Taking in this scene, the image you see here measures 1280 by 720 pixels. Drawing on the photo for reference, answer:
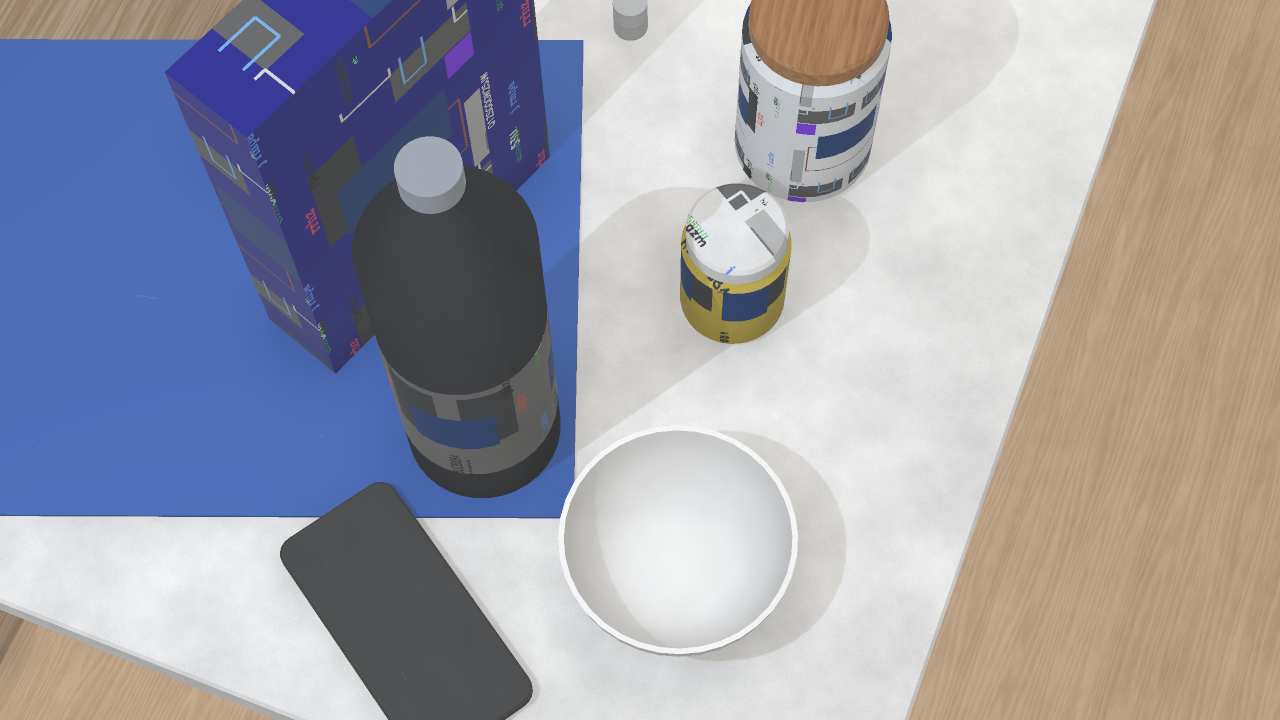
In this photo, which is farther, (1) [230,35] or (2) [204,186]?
(2) [204,186]

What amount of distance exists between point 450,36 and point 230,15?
122 millimetres

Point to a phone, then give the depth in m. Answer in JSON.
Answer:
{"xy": [403, 613], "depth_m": 1.131}

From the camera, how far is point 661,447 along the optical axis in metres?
1.138

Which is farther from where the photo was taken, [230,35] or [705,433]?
[705,433]

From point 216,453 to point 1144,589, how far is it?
3.971ft

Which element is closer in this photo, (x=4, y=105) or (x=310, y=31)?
(x=310, y=31)

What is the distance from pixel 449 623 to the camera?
1.129 m

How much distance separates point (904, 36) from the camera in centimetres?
128.6

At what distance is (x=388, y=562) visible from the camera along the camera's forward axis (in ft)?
3.750

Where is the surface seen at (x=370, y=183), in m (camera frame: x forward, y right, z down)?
(1.073, -0.140, -0.092)

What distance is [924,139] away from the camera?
1.257m

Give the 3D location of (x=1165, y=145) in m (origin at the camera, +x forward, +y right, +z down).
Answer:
(2.306, 0.588, -0.240)

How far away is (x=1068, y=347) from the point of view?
2.211 metres

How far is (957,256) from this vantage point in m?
1.226

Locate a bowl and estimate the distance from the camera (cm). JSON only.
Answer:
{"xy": [678, 540], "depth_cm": 115.3}

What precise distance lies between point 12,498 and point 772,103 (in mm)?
483

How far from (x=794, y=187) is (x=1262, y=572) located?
43.07 inches

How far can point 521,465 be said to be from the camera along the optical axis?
1138mm
